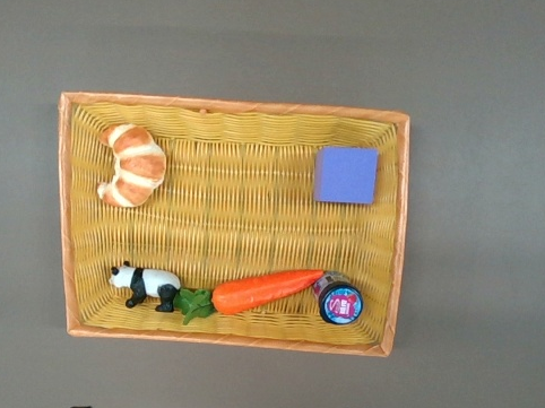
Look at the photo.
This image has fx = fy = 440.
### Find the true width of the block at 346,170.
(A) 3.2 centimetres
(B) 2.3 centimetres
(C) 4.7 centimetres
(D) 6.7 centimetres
(D) 6.7 centimetres

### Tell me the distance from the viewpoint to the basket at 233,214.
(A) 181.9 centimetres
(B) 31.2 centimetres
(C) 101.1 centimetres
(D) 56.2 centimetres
(D) 56.2 centimetres

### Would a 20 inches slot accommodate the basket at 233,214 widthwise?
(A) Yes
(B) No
(A) Yes

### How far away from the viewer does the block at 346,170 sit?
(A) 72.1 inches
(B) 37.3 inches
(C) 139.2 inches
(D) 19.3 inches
(D) 19.3 inches

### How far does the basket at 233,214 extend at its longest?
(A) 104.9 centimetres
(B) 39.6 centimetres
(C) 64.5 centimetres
(B) 39.6 centimetres

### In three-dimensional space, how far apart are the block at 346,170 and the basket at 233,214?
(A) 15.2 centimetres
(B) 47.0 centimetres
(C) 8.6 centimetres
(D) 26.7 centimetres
(A) 15.2 centimetres

